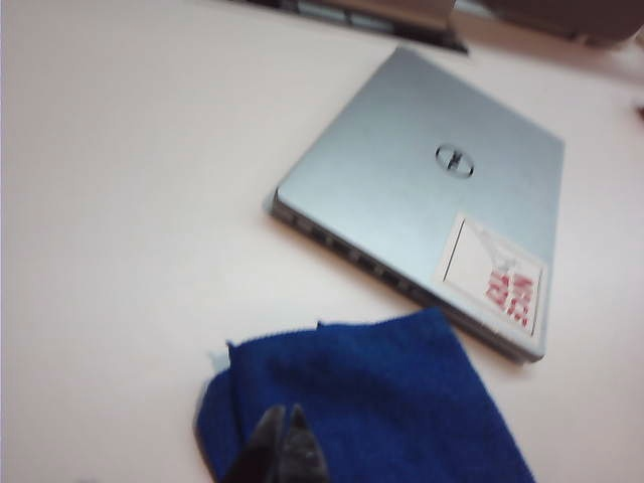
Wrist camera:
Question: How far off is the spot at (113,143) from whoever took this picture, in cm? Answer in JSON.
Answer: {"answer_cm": 33.2}

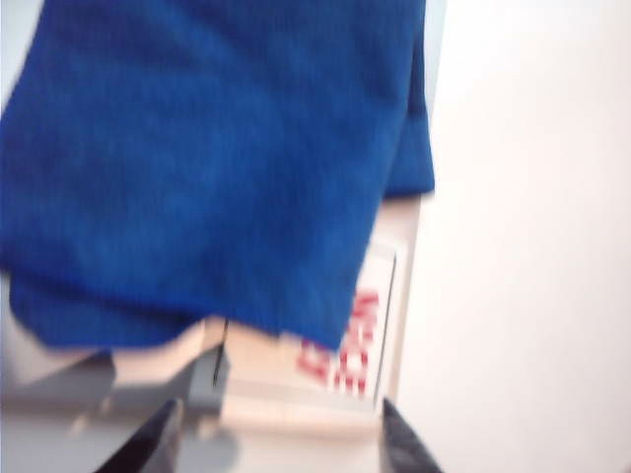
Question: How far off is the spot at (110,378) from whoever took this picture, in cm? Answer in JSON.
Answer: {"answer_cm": 17.6}

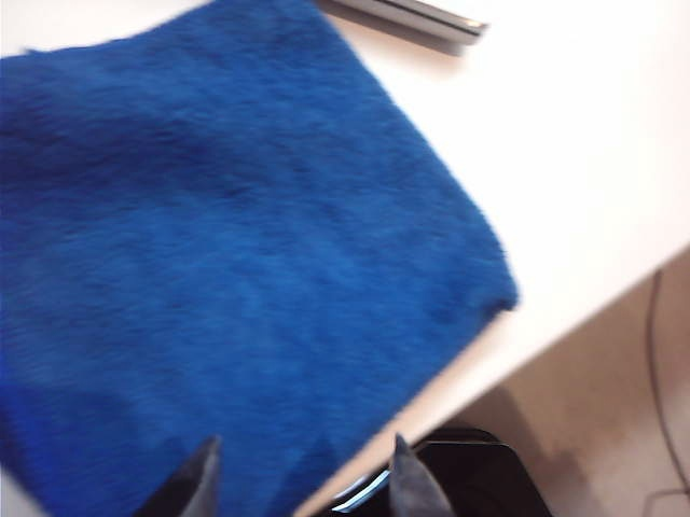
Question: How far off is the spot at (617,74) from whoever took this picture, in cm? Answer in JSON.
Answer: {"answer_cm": 25.1}

